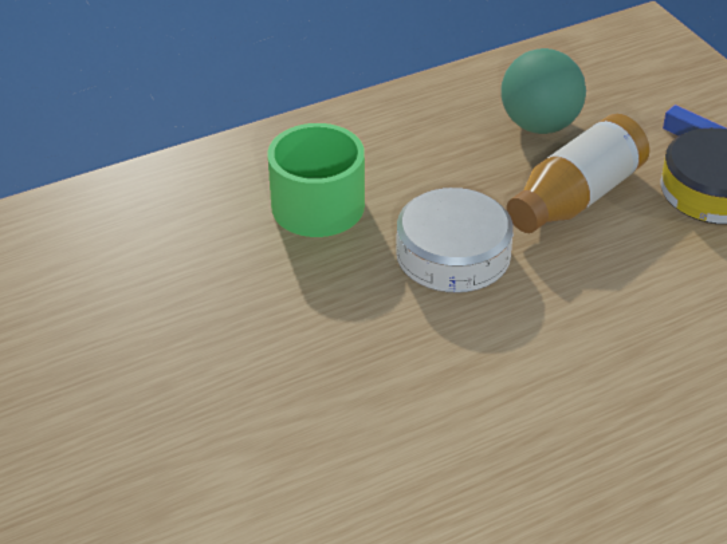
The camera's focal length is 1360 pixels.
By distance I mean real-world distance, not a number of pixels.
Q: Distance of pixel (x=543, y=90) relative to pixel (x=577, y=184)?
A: 4 inches
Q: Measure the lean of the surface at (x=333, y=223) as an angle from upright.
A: 0 degrees
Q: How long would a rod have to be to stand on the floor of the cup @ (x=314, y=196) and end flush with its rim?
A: 2 inches
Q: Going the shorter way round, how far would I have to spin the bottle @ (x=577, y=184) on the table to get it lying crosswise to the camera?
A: 45 degrees
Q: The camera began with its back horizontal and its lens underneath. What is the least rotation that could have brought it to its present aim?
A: 47 degrees
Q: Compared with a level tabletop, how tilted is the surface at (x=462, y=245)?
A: 0 degrees
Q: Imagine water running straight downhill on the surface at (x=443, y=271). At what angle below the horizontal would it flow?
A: 89 degrees
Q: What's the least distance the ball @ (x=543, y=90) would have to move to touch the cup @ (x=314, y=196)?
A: 5 inches
